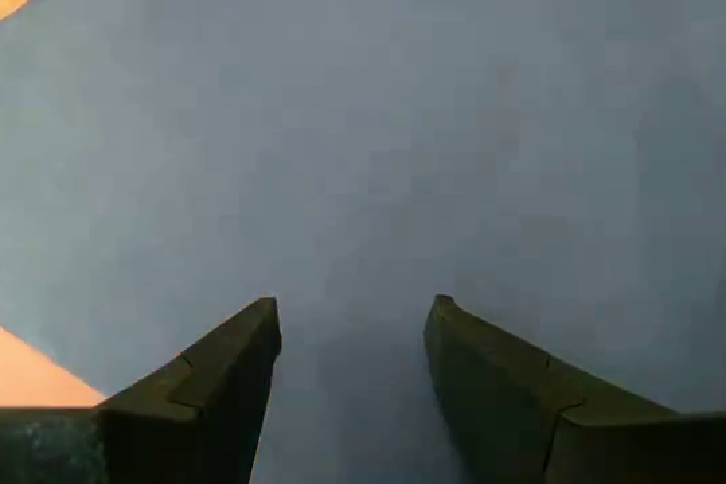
**In this picture, the dark grey sheet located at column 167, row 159 is left of the gripper or right?**
left

**How far away from the viewer does the dark grey sheet sit, in millimetres?**
151

